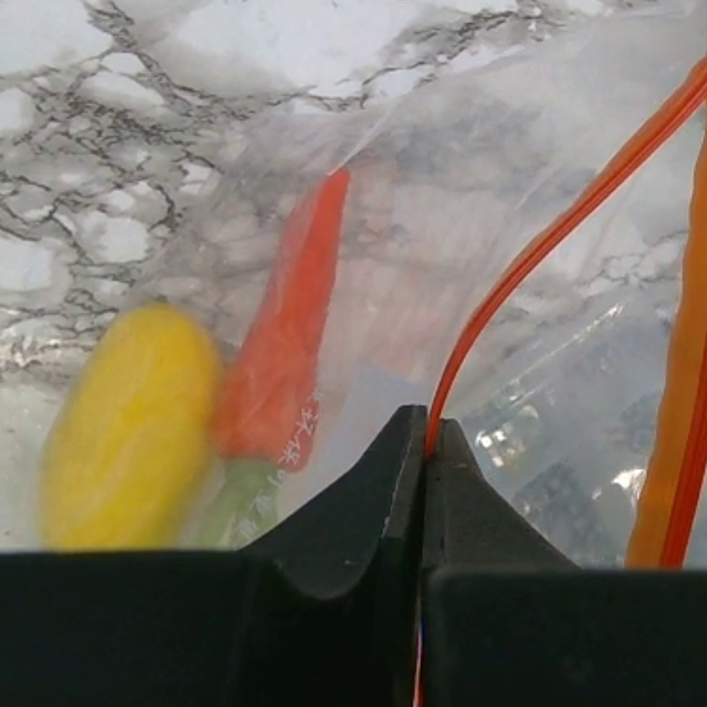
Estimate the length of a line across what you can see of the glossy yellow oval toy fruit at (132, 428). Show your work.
Actual size ≈ 5.9 cm
Edge pixels: (57, 420), (209, 437)
Size in the image = sqrt((209 - 57)^2 + (437 - 420)^2) = 153 px
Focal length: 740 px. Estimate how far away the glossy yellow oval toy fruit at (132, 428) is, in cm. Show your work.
Depth = focal length * actual size / size in the image = 740 * 5.9 / 153 = 28.5 cm
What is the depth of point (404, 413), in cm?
14.1
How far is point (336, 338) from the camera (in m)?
0.366
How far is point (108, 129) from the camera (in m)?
0.333
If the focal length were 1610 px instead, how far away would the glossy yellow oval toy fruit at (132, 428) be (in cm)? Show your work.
Depth = focal length * actual size / size in the image = 1610 * 5.9 / 153 = 62.1 cm
